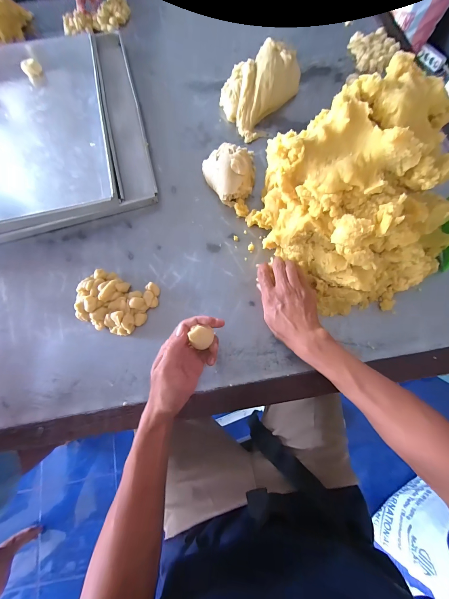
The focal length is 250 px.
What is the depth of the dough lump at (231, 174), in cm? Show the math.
Edge pixels: (228, 143), (228, 205)
Actual span ≈ 11.9 cm
Apparent span = 205 - 143 = 62 px
Depth = focal length × actual span / apparent span = 250 × 11.9 / 62 = 48.0 cm
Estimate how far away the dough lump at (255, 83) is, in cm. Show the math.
Edge pixels: (290, 48), (231, 123)
Actual span ≈ 20.0 cm
Apparent span = √((290 - 231)² + (123 - 48)²) = 95 px
Depth = focal length × actual span / apparent span = 250 × 20.0 / 95 = 52.6 cm
